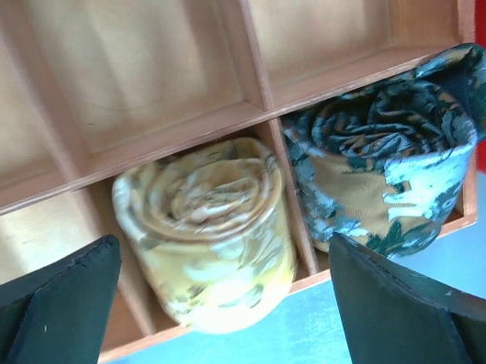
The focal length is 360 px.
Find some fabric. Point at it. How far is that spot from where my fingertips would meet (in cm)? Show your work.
Where the fingertips would meet: at (222, 243), depth ≈ 14.9 cm
Fabric: at (200, 215), depth ≈ 14.0 cm
Forward = object depth - fingertip depth = 14.0 - 14.9 = -0.9 cm
Right of the fingertips ≈ -0.9 cm
Down from the fingertips ≈ -1.2 cm
Distance = sqrt(forward^2 + right^2 + down^2) = sqrt((-0.9)^2 + (-0.9)^2 + (-1.2)^2) = 1.7 cm
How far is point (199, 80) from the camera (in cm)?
17.7
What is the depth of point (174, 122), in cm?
18.2
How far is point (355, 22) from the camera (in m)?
0.180
